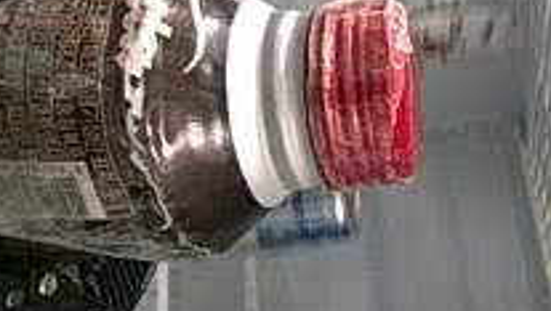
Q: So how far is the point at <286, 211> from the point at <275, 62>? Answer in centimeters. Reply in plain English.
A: Around 31.0 cm.
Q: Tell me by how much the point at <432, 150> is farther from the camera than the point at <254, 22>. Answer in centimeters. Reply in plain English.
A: 44.3 cm, approximately.
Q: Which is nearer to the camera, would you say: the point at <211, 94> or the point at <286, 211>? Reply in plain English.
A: I'd say the point at <211, 94>.
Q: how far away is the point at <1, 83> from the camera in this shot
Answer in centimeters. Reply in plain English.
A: Maybe 11.9 cm.
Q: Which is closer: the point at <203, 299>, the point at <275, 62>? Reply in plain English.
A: The point at <275, 62> is nearer the lens.
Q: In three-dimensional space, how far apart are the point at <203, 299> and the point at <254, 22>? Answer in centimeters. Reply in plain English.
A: I'd say 38.7 cm.
